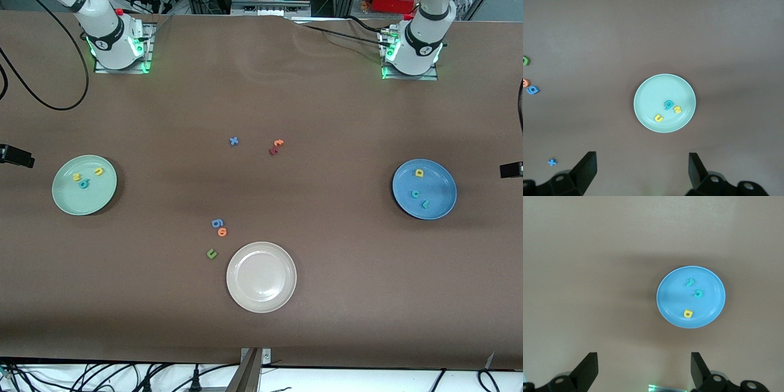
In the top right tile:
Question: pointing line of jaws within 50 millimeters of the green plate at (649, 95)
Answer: Yes

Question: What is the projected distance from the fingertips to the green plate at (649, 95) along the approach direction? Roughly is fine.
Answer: 0.36 meters

